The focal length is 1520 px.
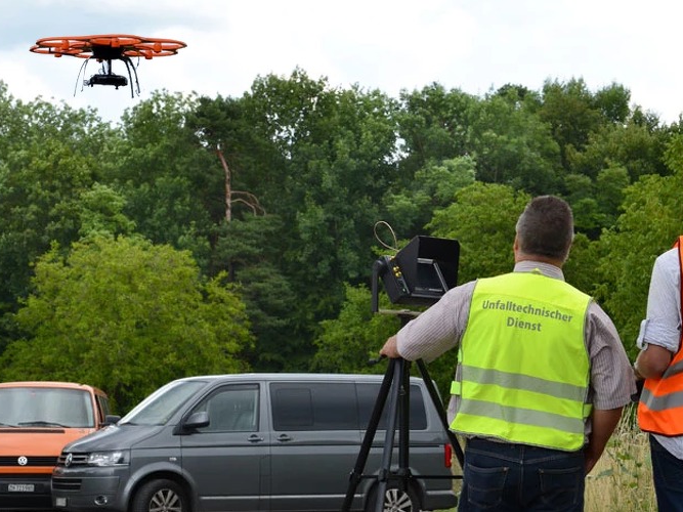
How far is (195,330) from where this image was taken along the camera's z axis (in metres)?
63.7

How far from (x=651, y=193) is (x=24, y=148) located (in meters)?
36.0

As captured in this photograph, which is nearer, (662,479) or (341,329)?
(662,479)

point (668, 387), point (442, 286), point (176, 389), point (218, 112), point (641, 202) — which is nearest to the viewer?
point (668, 387)

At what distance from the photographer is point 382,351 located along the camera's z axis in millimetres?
6181

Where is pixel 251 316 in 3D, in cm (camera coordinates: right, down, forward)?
(-413, 279, 6988)

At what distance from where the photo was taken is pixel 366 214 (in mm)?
71369

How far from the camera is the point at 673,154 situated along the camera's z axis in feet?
175

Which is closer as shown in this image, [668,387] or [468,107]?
[668,387]

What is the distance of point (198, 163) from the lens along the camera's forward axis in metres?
72.6

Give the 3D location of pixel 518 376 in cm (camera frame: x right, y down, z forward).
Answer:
(65, 44, 559)

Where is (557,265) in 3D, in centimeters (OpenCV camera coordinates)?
(83, 4, 584)

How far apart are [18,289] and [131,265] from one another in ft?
35.3

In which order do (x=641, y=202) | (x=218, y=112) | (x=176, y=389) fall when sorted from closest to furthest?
(x=176, y=389), (x=641, y=202), (x=218, y=112)

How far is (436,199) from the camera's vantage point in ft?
236

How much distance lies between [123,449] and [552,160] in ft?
195

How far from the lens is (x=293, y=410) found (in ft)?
55.9

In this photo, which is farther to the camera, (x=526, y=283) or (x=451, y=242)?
(x=451, y=242)

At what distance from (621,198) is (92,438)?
5294 centimetres

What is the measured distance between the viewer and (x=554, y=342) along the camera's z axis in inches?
220

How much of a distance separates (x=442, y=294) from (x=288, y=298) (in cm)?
6253

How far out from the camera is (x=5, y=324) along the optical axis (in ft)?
233

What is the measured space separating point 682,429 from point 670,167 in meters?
50.3
